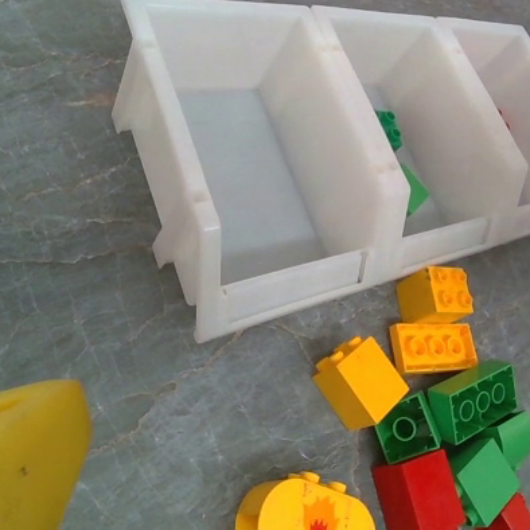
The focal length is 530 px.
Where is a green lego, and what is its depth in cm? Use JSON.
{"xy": [406, 432], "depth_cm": 30.8}
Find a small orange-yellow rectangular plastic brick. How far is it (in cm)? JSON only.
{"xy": [359, 381], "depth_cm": 29.3}
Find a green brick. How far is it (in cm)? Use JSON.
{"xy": [487, 483], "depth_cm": 30.3}
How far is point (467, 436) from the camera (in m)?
0.322
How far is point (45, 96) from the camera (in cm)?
31.1
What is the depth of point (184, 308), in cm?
29.5
